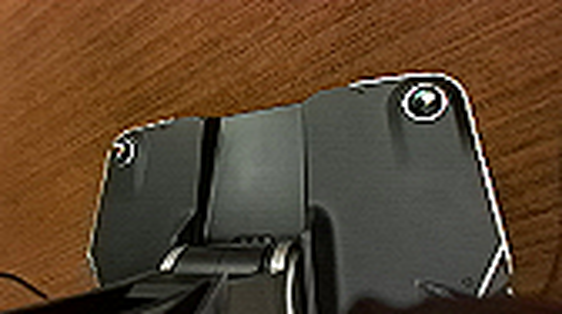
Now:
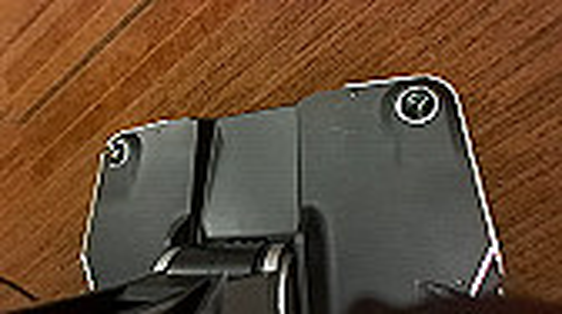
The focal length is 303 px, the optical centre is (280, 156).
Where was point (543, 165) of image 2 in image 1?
out of view
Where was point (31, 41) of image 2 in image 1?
out of view
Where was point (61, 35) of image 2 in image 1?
out of view
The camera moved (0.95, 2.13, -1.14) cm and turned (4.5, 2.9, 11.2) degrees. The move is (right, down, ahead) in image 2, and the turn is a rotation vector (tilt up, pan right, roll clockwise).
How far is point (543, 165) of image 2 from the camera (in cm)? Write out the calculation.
Same point in image 1: out of view, so can't triangulate
Depth ≈ 58.5 cm
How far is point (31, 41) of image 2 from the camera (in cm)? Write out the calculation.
Same point in image 1: out of view, so can't triangulate
Depth ≈ 117.5 cm
